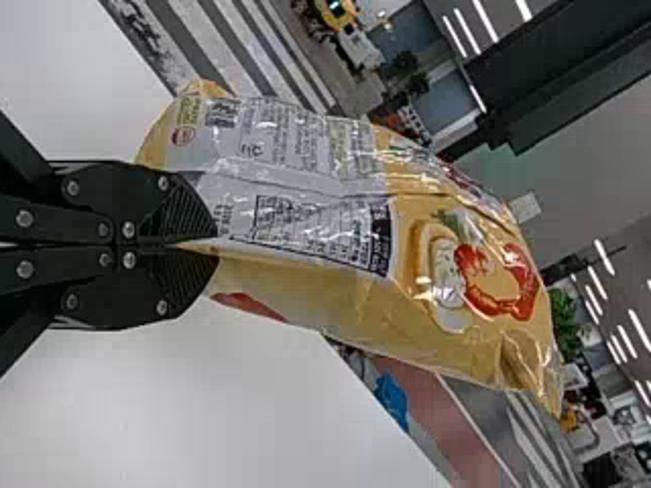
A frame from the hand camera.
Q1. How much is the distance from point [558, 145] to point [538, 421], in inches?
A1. 259.5 inches

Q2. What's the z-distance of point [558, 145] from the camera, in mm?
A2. It's roughly 1958 millimetres from the lens.

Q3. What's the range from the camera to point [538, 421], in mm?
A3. Looks like 7051 millimetres.

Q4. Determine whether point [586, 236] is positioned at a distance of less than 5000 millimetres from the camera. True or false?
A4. true

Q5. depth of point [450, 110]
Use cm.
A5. Around 1277.0 centimetres.

